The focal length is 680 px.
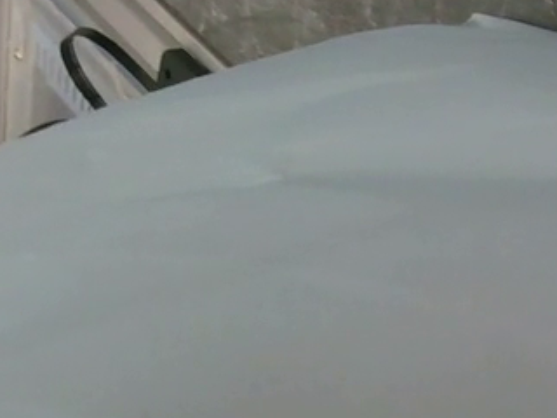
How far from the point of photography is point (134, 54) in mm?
453

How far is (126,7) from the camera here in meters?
0.450

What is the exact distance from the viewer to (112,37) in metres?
0.468

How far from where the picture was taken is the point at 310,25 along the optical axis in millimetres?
341

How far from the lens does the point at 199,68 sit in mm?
409

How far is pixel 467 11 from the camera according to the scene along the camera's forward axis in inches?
10.83
